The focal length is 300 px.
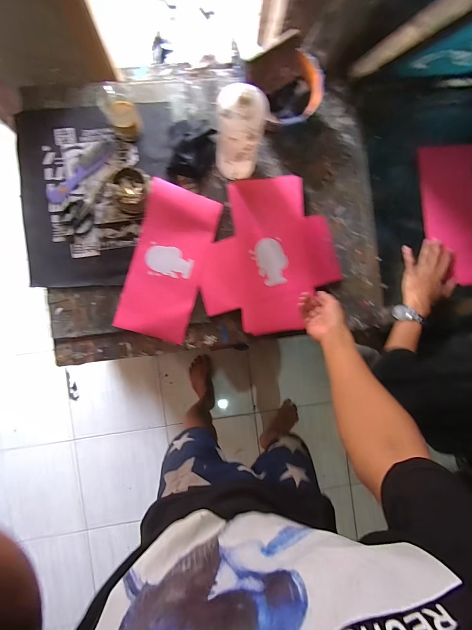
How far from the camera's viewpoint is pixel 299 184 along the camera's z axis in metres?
0.69

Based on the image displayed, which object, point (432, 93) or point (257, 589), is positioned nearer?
point (257, 589)

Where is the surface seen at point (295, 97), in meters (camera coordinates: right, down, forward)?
(0.138, -0.500, 0.681)

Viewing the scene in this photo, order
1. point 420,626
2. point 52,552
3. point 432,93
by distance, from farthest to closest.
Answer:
1. point 52,552
2. point 432,93
3. point 420,626

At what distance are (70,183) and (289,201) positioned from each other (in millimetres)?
512

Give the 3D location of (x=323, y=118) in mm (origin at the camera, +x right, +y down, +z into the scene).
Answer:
(217, -490, 740)

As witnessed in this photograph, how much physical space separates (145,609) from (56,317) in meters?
0.61

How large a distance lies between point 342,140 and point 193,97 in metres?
0.38

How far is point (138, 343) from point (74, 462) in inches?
38.50

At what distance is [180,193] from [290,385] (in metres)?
0.99

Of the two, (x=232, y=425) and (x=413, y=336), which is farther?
(x=232, y=425)

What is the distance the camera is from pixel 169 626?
0.22 m

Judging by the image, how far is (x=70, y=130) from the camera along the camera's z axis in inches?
26.89

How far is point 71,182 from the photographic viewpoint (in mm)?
686

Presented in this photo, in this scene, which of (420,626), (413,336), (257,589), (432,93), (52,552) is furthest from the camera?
(52,552)

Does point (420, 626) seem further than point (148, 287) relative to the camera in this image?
No

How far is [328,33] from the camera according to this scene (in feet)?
2.21

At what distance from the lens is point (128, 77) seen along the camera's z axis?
83.0 cm

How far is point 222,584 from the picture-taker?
0.25 meters

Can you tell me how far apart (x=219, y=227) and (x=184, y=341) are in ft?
0.95

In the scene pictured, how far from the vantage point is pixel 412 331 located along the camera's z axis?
677 millimetres

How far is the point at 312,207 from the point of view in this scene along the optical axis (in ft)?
2.36

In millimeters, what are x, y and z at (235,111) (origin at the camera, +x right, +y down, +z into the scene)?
(0, -349, 509)
